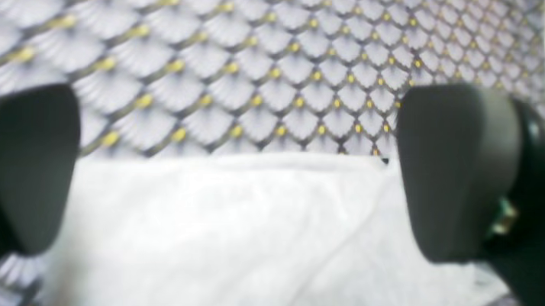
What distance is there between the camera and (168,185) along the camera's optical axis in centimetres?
18.3

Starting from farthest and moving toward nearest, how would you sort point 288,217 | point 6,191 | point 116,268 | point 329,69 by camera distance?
point 329,69 > point 288,217 > point 116,268 > point 6,191

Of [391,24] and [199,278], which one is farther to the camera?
[391,24]

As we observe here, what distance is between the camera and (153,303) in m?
0.166

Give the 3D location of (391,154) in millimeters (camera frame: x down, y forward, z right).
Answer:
(1, 331, 92)

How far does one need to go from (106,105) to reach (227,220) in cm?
8.5

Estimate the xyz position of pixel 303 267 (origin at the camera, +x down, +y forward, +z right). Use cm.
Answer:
(5.9, 21.8, 1.5)

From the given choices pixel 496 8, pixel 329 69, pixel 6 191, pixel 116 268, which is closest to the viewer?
pixel 6 191

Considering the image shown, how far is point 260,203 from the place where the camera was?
0.686 feet

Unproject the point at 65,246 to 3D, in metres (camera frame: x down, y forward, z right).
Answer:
(0.035, 0.151, -0.077)

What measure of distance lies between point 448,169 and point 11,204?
0.260ft

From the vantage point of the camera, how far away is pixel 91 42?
205mm

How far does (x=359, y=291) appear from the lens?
0.752 ft

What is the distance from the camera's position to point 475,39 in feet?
1.462

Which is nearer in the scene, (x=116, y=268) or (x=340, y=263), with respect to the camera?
(x=116, y=268)

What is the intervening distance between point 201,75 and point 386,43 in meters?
0.182

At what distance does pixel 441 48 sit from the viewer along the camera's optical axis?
0.401 meters

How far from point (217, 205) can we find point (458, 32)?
1.136 ft

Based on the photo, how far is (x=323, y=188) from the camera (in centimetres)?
23.3

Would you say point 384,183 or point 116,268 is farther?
point 384,183

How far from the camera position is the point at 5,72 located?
0.180m

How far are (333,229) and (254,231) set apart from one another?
0.050m

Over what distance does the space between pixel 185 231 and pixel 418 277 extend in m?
0.134
